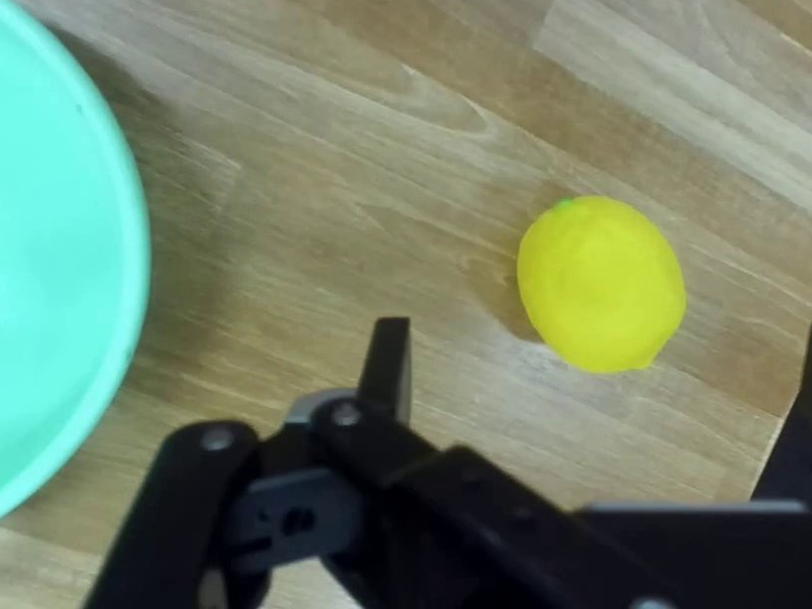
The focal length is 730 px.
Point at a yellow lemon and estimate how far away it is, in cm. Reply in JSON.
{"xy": [598, 268], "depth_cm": 21.6}
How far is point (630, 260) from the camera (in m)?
0.217
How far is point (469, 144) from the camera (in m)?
0.254
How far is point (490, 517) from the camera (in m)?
0.085
